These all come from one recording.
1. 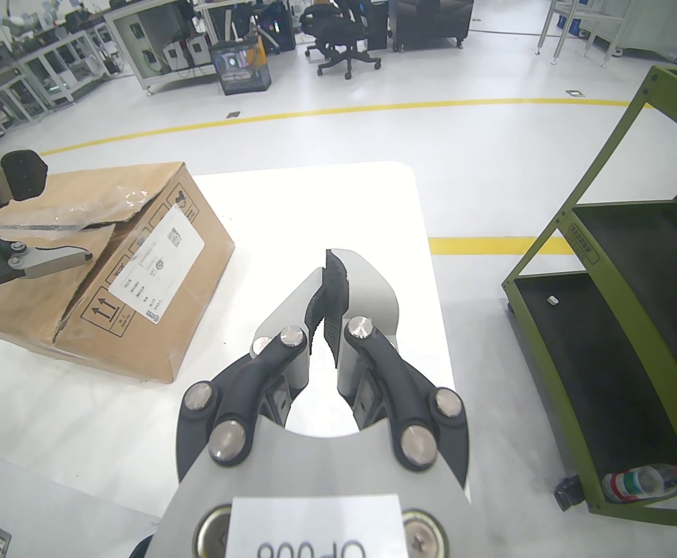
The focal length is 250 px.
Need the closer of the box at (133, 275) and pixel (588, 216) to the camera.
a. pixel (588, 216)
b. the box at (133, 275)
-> b
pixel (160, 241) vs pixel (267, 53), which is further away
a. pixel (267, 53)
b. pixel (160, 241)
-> a
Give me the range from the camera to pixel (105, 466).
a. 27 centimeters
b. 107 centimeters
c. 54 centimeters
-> a
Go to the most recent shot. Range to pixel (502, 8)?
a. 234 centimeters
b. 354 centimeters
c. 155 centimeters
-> b
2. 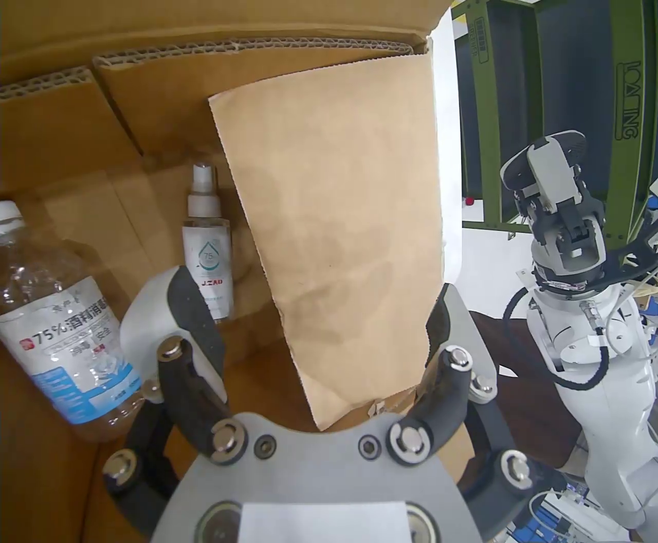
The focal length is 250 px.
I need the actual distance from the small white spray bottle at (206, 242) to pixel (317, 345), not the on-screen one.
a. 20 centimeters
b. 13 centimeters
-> b
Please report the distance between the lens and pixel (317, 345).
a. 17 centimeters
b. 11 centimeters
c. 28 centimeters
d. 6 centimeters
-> a
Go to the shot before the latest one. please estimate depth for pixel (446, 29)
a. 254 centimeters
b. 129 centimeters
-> a
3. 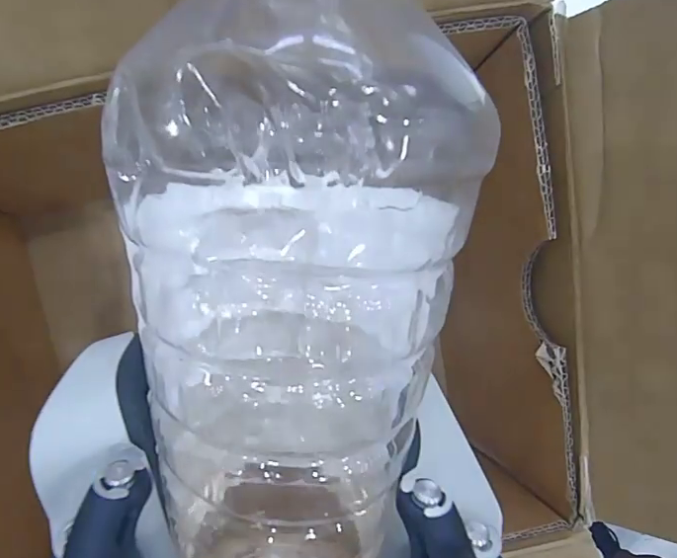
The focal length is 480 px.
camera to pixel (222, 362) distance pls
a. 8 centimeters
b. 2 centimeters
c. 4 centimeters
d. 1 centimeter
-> a
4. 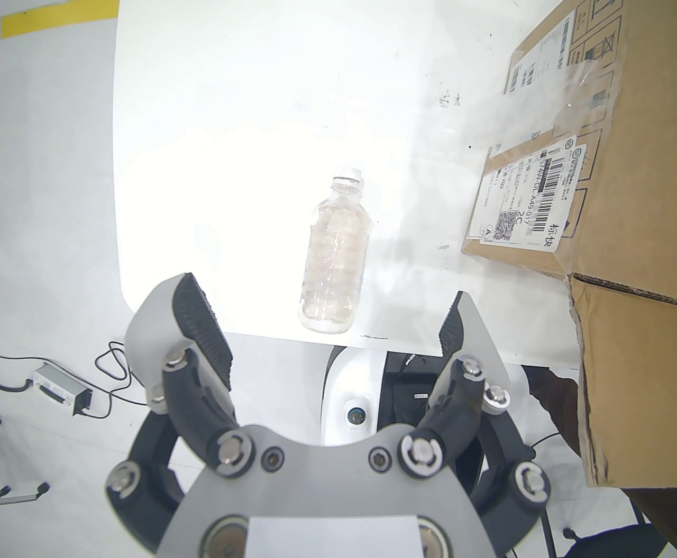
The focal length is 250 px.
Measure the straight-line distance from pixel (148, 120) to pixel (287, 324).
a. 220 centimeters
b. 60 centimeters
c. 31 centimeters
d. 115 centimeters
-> c
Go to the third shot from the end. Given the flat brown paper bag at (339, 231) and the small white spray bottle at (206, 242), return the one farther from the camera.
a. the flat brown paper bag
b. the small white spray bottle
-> b
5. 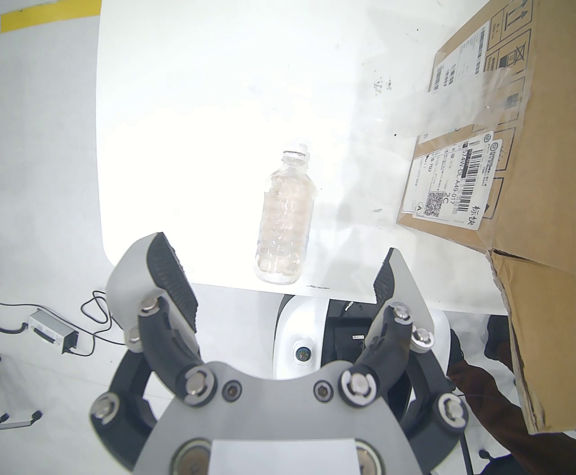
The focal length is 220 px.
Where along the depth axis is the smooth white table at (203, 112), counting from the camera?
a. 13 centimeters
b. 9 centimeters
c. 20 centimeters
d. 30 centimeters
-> d
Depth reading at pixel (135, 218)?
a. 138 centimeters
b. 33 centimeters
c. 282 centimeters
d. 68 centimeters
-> b
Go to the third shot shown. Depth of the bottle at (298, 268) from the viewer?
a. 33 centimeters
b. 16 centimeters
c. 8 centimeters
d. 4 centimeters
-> c
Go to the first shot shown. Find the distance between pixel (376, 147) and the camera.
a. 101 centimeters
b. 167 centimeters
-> b
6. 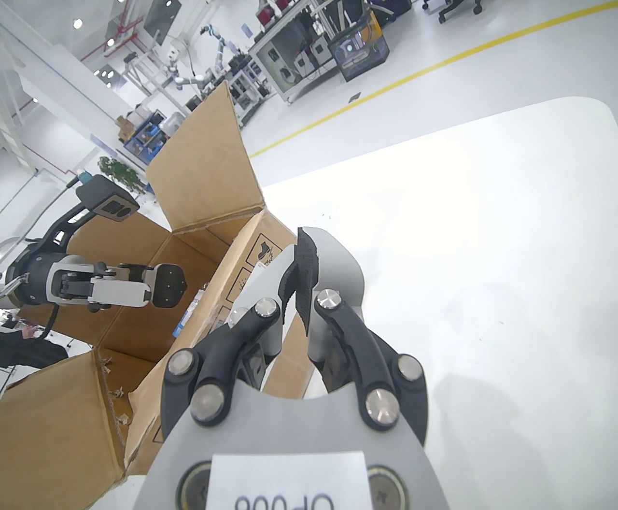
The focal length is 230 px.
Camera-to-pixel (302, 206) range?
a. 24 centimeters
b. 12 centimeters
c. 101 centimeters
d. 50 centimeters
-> d
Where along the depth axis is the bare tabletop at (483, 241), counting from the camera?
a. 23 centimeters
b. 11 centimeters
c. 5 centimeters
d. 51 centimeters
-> a
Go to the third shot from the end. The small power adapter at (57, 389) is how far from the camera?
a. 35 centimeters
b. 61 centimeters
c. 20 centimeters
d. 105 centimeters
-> d
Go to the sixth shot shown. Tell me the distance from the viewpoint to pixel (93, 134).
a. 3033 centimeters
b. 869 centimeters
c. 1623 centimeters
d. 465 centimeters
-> d
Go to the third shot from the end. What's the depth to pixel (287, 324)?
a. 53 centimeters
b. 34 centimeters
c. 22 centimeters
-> b
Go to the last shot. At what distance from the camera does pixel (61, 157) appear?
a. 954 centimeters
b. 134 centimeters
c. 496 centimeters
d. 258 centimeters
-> c
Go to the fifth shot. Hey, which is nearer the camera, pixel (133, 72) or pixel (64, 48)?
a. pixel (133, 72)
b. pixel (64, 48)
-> a
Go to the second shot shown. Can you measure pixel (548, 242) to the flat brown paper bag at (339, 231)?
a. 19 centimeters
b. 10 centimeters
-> a
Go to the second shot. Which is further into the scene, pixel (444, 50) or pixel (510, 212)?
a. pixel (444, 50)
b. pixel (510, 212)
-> b
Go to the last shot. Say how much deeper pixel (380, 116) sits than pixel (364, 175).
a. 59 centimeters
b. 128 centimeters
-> b
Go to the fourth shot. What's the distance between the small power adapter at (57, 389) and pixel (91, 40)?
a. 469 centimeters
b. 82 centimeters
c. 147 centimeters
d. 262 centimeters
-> c
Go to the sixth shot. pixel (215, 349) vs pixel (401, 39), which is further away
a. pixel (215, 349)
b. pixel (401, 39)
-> b
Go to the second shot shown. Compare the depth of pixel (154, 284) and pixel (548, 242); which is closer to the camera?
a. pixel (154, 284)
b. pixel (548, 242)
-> a
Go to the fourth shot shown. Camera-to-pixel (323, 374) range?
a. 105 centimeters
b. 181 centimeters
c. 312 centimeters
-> a
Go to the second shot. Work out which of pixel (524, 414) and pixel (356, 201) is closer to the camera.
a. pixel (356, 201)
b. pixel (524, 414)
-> a
